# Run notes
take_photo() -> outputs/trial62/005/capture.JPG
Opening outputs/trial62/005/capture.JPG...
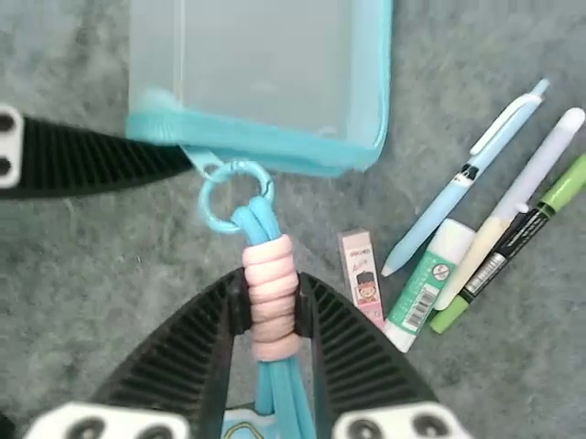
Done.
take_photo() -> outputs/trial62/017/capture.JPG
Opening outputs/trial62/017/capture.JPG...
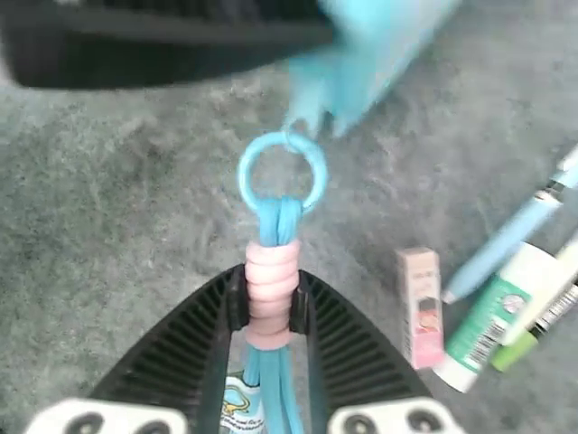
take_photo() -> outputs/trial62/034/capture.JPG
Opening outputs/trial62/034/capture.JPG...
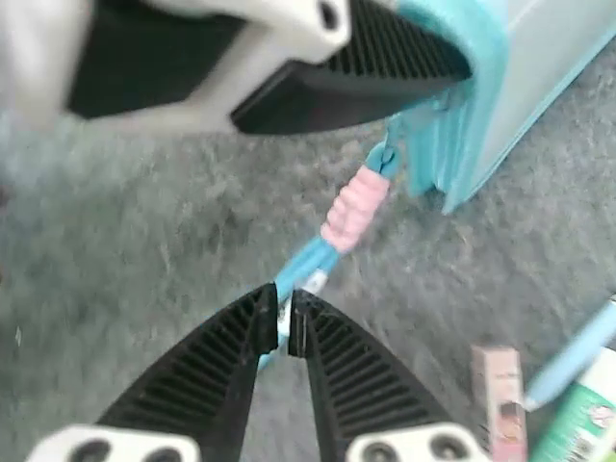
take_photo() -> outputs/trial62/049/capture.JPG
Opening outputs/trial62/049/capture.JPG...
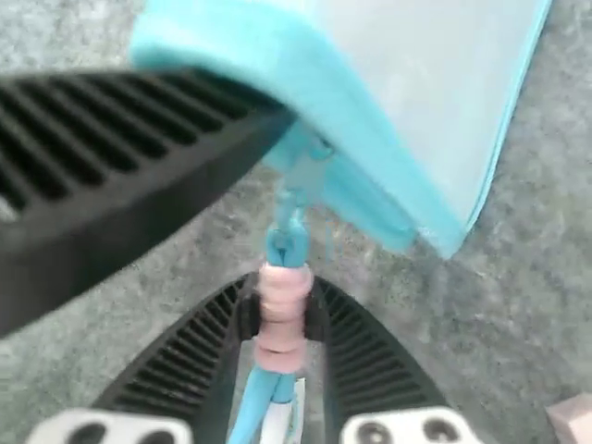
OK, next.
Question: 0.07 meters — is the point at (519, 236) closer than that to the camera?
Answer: no

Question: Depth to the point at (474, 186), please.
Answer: about 0.171 meters

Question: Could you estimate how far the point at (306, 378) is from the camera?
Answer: about 0.153 meters

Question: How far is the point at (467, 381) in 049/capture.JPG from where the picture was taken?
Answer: about 0.157 meters

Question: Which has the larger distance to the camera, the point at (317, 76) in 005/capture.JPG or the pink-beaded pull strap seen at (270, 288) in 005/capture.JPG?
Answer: the point at (317, 76) in 005/capture.JPG

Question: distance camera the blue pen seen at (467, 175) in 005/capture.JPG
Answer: about 0.255 meters

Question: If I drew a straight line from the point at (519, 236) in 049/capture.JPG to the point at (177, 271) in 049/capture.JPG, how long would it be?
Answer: about 0.139 meters

